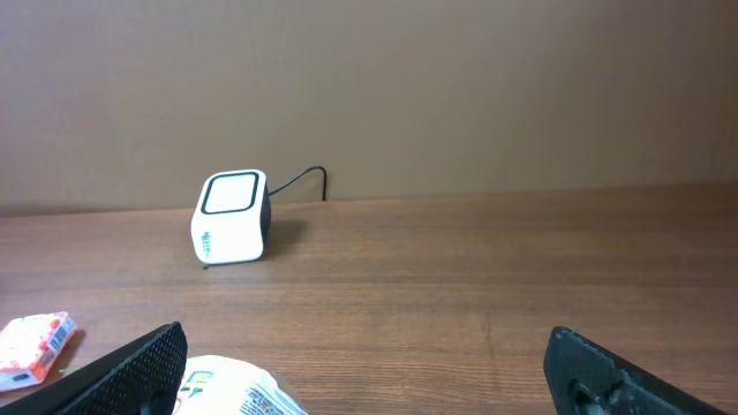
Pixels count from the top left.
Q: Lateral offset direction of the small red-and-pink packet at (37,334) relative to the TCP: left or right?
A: left
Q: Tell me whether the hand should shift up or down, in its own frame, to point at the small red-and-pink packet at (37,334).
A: down
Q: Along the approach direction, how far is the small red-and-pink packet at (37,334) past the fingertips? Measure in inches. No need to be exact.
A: 8 inches
